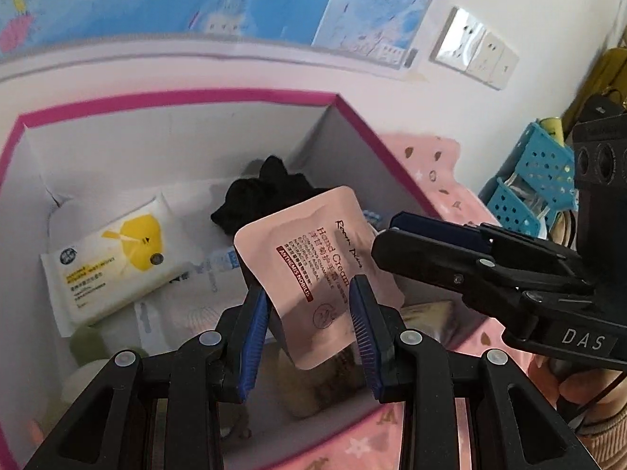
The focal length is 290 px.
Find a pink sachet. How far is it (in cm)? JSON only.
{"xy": [304, 252], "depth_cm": 12.7}
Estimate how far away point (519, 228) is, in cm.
72.6
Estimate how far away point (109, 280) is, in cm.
17.1
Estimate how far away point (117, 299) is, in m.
0.166
